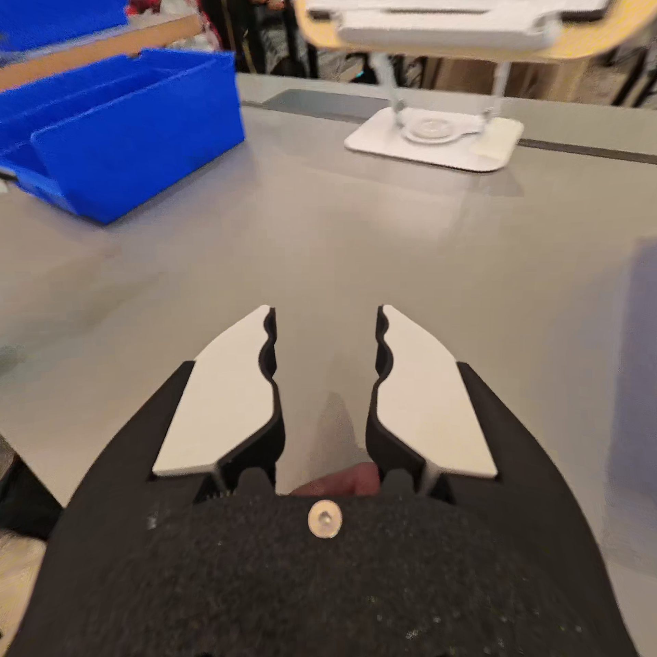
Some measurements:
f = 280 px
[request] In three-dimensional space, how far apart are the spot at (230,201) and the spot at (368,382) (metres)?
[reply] roughly 0.301 metres
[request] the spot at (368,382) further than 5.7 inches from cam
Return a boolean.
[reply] true
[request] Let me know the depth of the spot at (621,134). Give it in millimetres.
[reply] roughly 375 millimetres
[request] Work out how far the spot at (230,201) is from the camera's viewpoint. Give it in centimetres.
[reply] roughly 35.7 centimetres
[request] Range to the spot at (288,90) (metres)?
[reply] roughly 0.594 metres
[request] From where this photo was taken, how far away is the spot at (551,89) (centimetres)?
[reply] roughly 107.1 centimetres
